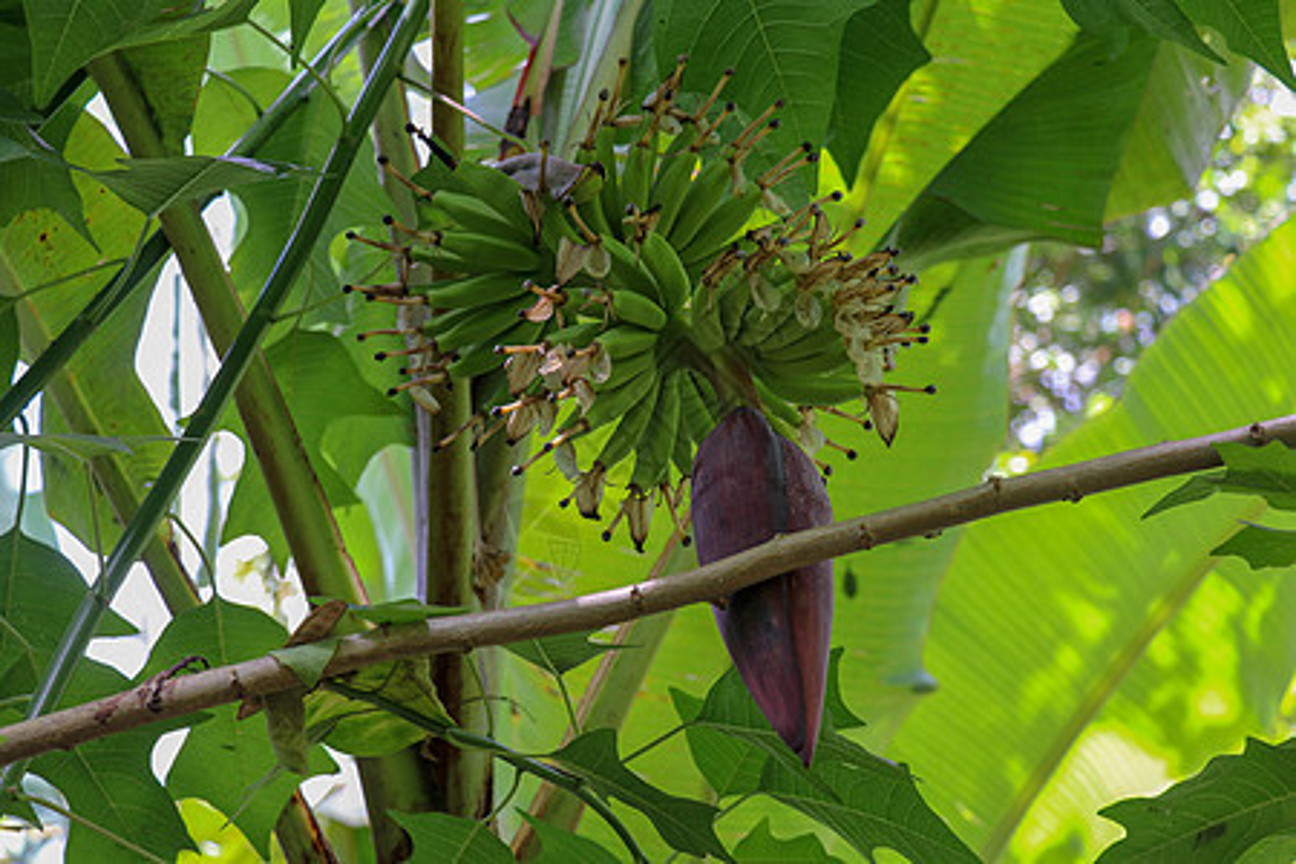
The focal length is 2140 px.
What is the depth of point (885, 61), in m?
1.57
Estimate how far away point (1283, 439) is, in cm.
122.9
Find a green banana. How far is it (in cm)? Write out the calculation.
Position in the image: (658, 436)
Endpoints: (643, 488), (678, 372)
Size in pixels = √((678 − 643)² + (488 − 372)²) = 121 px
Physical size ≈ 8.6 cm
Depth = focal length × physical size / size in pixels = 2140 × 8.6 / 121 = 152.1 cm
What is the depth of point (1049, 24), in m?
2.10
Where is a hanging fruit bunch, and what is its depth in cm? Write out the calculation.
Position in the image: (666, 344)
Endpoints: (522, 154), (822, 701)
Size in pixels = √((822 − 522)² + (701 − 154)²) = 624 px
Physical size ≈ 43.5 cm
Depth = focal length × physical size / size in pixels = 2140 × 43.5 / 624 = 149.2 cm
